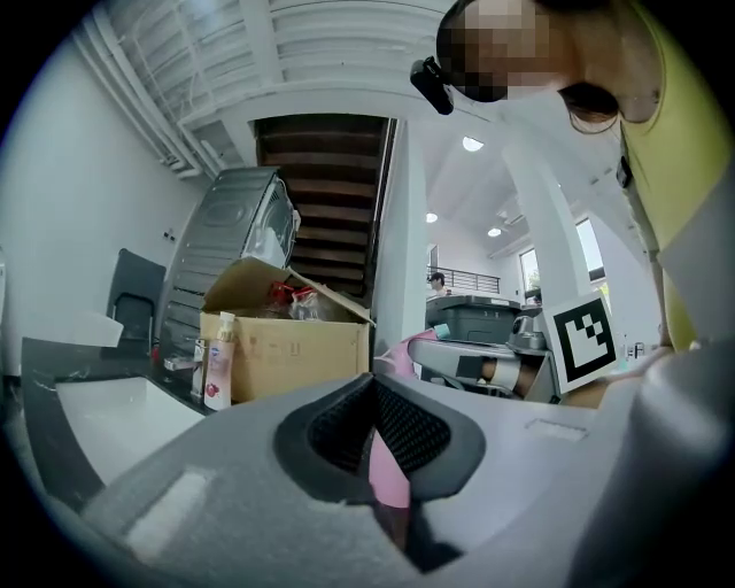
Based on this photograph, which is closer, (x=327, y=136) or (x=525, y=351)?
(x=525, y=351)

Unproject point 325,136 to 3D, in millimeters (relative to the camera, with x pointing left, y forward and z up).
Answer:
(391, 1199, 1369)

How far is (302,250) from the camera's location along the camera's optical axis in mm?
2124

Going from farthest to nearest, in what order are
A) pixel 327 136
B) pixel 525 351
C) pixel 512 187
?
pixel 512 187 > pixel 327 136 > pixel 525 351

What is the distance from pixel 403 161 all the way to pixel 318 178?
0.95 meters

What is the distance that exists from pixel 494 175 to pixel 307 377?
5.99 m

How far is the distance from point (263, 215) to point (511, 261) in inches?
345.93

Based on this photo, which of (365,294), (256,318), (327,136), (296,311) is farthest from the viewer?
(365,294)

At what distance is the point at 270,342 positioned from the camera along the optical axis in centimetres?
39.5

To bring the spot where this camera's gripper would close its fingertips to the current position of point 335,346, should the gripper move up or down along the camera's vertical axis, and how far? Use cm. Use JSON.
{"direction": "down", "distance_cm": 7.9}

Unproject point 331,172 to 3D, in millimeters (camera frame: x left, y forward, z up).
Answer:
(378, 1482, 1159)

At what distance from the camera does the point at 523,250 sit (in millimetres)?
5807

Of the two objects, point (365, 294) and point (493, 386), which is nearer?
point (493, 386)

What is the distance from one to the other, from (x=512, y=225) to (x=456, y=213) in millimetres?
2366

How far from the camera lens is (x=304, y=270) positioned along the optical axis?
2291mm

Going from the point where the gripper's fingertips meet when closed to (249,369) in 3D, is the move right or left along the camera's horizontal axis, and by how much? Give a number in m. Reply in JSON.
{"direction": "left", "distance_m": 0.332}

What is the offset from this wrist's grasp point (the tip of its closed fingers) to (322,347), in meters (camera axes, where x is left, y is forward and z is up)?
(0.123, 0.287, -0.082)

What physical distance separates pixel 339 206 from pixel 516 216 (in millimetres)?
6502

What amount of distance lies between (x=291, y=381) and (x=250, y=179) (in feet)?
3.69

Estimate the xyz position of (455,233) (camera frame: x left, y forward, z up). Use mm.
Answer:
(-3474, 6454, 2343)

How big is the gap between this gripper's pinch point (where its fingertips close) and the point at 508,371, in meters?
0.11

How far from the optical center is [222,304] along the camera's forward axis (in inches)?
20.02

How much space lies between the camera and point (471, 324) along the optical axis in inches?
30.18

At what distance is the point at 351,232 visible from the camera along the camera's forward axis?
1.96 m

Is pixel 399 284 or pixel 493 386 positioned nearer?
pixel 493 386

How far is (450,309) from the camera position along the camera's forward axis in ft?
2.68

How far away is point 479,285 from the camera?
21.208ft
